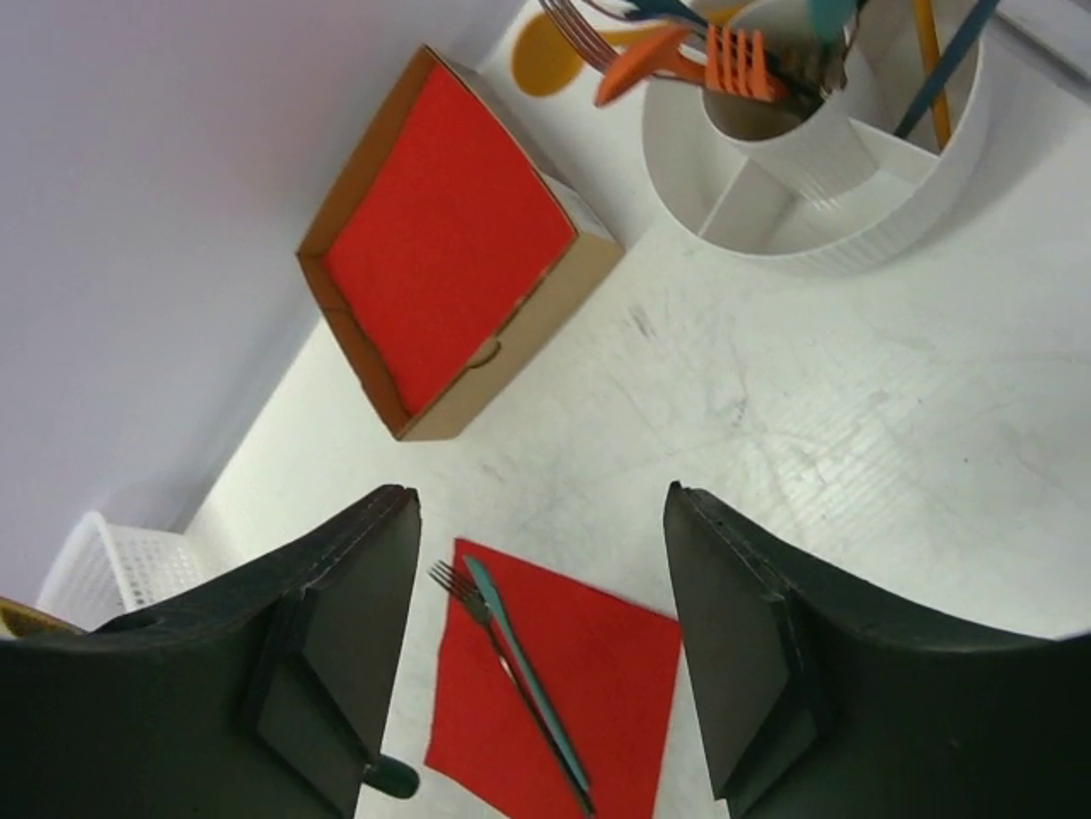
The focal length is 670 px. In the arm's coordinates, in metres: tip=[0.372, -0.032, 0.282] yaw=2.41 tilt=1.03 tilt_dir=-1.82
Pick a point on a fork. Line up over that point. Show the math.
Fork: pixel (452, 580)
Going straight down, the gripper lands at: (846, 437)
Gap right in the image ≈ -0.297 m
Gap up in the image ≈ -0.127 m
Image right, in the arm's axes = (cos(yaw), sin(yaw)) = (cos(2.41), sin(2.41)) = (-0.744, 0.668)
Image up, in the arm's axes = (-sin(yaw), cos(yaw)) = (-0.668, -0.744)
Move = gap right × image right + gap up × image up = -0.297 × (-0.744, 0.668) + (-0.127) × (-0.668, -0.744) = (0.306, -0.104) m
Target = tip + move = (0.372, -0.032) + (0.306, -0.104) = (0.678, -0.136) m
Length of the move = √(0.306² + (-0.104)²) = 0.323 m
Lined up already (within 0.02 m)? 0.323 ≥ 0.02, so no
